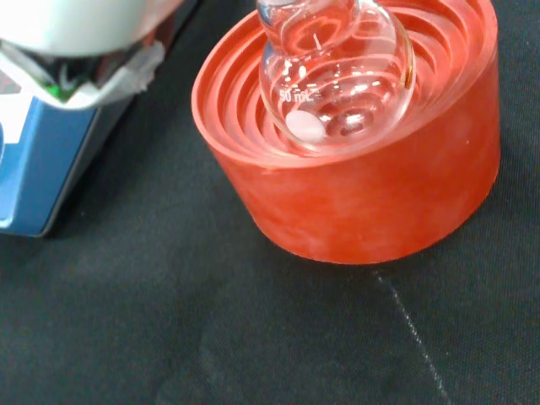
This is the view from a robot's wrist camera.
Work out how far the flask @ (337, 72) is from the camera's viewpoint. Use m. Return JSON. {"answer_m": 0.151}
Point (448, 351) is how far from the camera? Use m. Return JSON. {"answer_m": 0.138}
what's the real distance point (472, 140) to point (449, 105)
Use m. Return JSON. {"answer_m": 0.019}
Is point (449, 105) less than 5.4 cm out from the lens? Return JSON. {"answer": false}
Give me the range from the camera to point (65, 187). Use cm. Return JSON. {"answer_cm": 21.7}
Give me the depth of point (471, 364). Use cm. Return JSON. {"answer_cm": 13.4}
